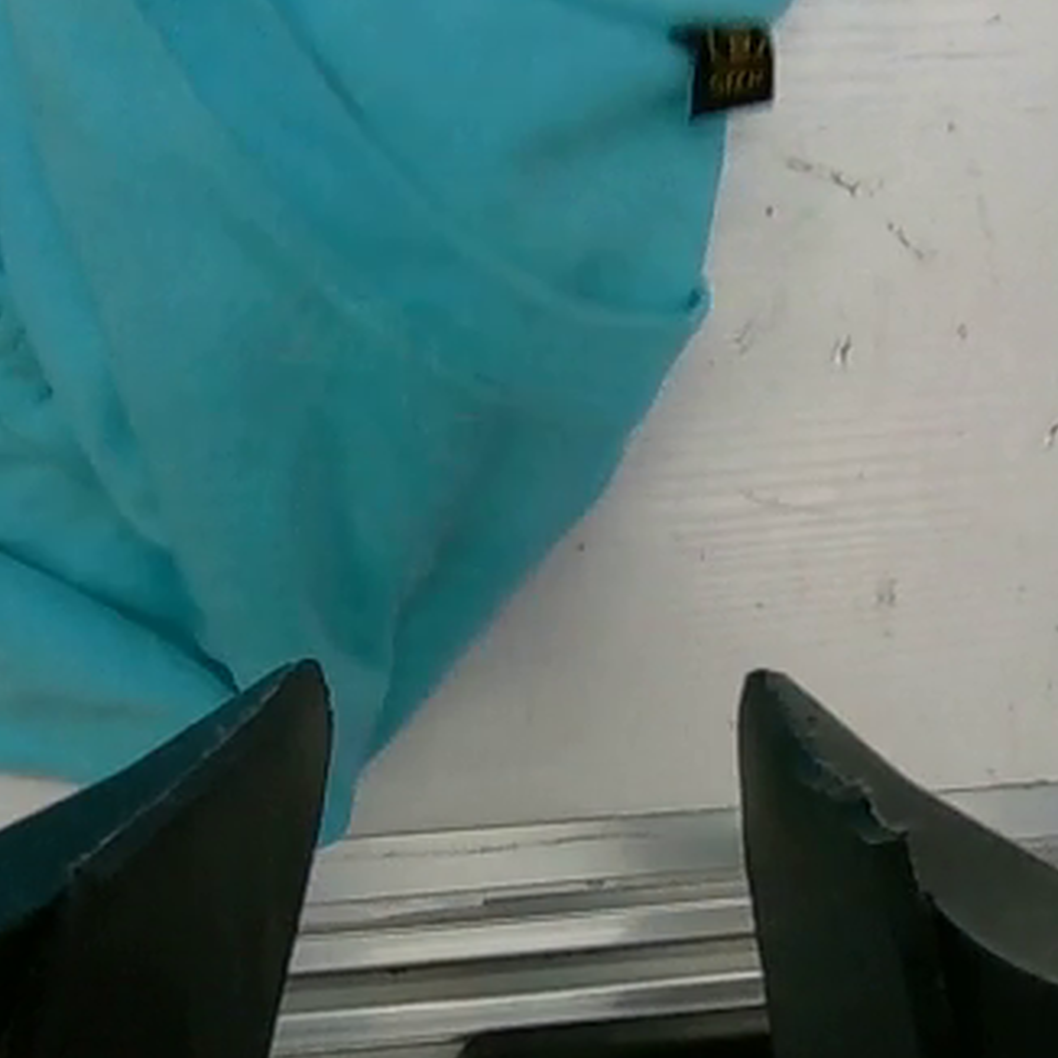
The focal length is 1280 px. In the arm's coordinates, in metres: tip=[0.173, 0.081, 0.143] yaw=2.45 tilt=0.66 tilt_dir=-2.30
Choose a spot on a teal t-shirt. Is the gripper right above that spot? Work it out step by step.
Teal t-shirt: at (261, 251)
Spot straight below the gripper: (539, 525)
Error right in the image ~ -0.046 m
Error up in the image ~ 0.053 m
Image right, in the arm's axes = (cos(yaw), sin(yaw)) = (cos(2.45), sin(2.45)) = (-0.770, 0.638)
Image up, in the arm's axes = (-sin(yaw), cos(yaw)) = (-0.638, -0.770)
Move = error right * image right + error up * image up = -0.046 * (-0.770, 0.638) + 0.053 * (-0.638, -0.770) = (0.002, -0.070) m
Target = tip + move = (0.173, 0.081) + (0.002, -0.070) = (0.175, 0.011) m
Length of the move = sqrt(0.002**2 + (-0.070)**2) = 0.070 m
Lined up (within 0.02 m)? 0.070 >= 0.02, so no
